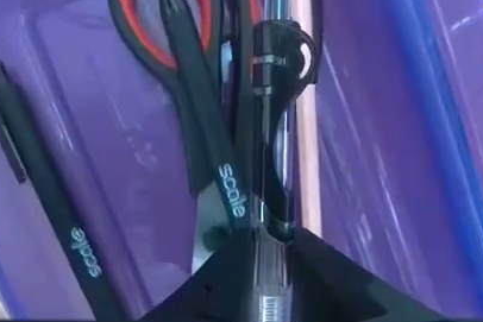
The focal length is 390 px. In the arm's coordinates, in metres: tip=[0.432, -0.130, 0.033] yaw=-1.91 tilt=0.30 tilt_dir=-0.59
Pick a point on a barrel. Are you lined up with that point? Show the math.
Barrel: pixel (265, 270)
Where the gripper would land: (270, 242)
Error right in the image: about -0.002 m
Error up in the image: about -0.005 m
Image right, in the arm's axes = (cos(yaw), sin(yaw)) = (cos(-1.91), sin(-1.91)) = (-0.333, -0.943)
Image up, in the arm's axes = (-sin(yaw), cos(yaw)) = (0.943, -0.333)
Move = error right * image right + error up * image up = -0.002 * (-0.333, -0.943) + (-0.005) * (0.943, -0.333) = (-0.004, 0.004) m
Goal = tip + move = (0.432, -0.130) + (-0.004, 0.004) = (0.428, -0.126) m
Length of the move = sqrt((-0.004)^2 + 0.004^2) = 0.006 m
Lined up (within 0.02 m)? 0.006 < 0.02, so yes
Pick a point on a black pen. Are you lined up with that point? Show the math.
Black pen: pixel (269, 138)
Where the gripper would land: (270, 242)
Error right in the image: about -0.001 m
Error up in the image: about 0.028 m
Image right, in the arm's axes = (cos(yaw), sin(yaw)) = (cos(-1.91), sin(-1.91)) = (-0.333, -0.943)
Image up, in the arm's axes = (-sin(yaw), cos(yaw)) = (0.943, -0.333)
Move = error right * image right + error up * image up = -0.001 * (-0.333, -0.943) + 0.028 * (0.943, -0.333) = (0.027, -0.008) m
Goal = tip + move = (0.432, -0.130) + (0.027, -0.008) = (0.459, -0.138) m
Length of the move = sqrt(0.027^2 + (-0.008)^2) = 0.028 m
Lined up (within 0.02 m)? 0.028 >= 0.02, so no
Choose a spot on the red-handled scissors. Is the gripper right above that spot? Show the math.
Red-handled scissors: pixel (161, 5)
Where the gripper would land: (270, 242)
Error right in the image: about -0.033 m
Error up in the image: about 0.075 m
Image right, in the arm's axes = (cos(yaw), sin(yaw)) = (cos(-1.91), sin(-1.91)) = (-0.333, -0.943)
Image up, in the arm's axes = (-sin(yaw), cos(yaw)) = (0.943, -0.333)
Move = error right * image right + error up * image up = -0.033 * (-0.333, -0.943) + 0.075 * (0.943, -0.333) = (0.082, 0.006) m
Goal = tip + move = (0.432, -0.130) + (0.082, 0.006) = (0.514, -0.124) m
Length of the move = sqrt(0.082^2 + 0.006^2) = 0.082 m
Lined up (within 0.02 m)? 0.082 >= 0.02, so no
